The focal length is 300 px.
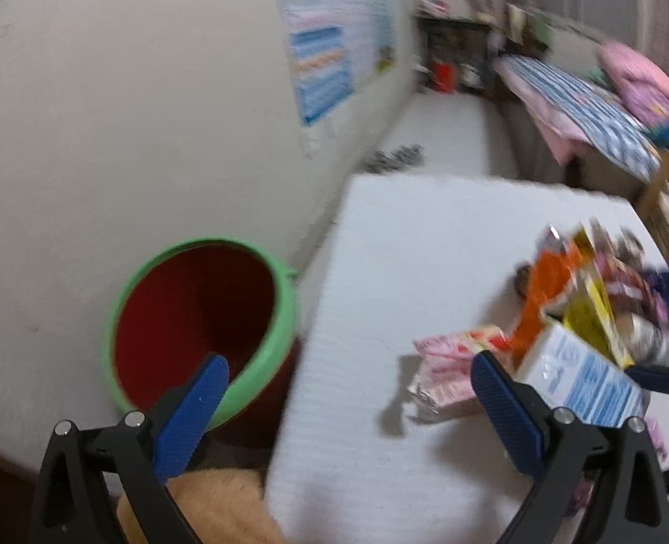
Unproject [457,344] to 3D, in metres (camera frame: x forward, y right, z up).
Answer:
(0.217, 0.096, -0.058)

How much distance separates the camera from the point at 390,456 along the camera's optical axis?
7.69 inches

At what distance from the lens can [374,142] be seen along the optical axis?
1.396 metres

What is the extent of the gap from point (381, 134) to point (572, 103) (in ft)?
3.313

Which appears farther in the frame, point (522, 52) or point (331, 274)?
point (522, 52)

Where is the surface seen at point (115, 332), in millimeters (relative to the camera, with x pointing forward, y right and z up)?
(294, -275, -75)

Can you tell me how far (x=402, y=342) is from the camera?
0.261 metres

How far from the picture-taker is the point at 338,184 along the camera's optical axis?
111.6 centimetres

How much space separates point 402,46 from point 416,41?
21.20 inches

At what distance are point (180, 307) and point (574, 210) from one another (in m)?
0.620

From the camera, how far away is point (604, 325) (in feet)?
0.504

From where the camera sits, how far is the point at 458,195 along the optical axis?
39.2 cm

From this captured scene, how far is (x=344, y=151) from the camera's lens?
1090mm

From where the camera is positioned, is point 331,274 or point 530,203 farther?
point 530,203

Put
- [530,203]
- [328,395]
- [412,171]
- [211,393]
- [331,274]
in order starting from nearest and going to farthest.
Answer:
[211,393], [328,395], [331,274], [530,203], [412,171]

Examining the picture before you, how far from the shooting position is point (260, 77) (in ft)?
1.861

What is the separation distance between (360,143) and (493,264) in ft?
3.550
